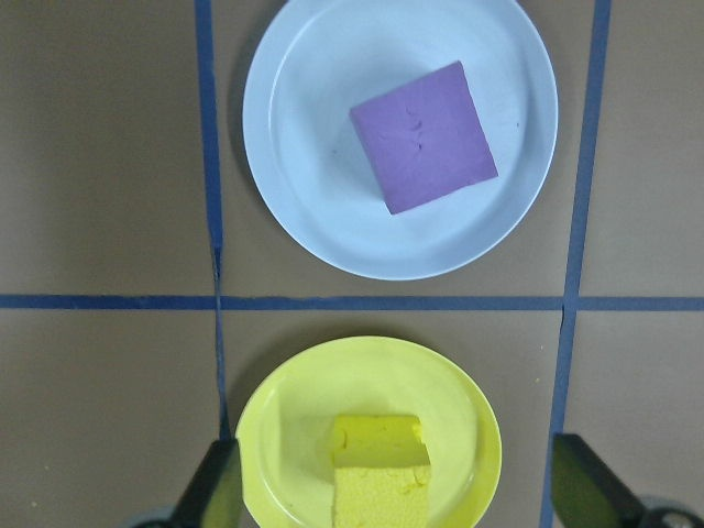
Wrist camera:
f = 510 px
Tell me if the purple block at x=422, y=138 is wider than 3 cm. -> Yes.
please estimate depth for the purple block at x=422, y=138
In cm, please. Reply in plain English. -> Measured from the camera, the purple block at x=422, y=138 is 26.8 cm away.
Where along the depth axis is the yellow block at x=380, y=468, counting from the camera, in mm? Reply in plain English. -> The yellow block at x=380, y=468 has a depth from the camera of 314 mm.
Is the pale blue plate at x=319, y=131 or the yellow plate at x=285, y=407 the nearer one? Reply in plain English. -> Of the pale blue plate at x=319, y=131 and the yellow plate at x=285, y=407, the shallower in depth is the pale blue plate.
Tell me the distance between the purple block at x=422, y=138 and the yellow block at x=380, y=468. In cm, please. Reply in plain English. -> Between the purple block at x=422, y=138 and the yellow block at x=380, y=468, the distance is 19.9 cm.
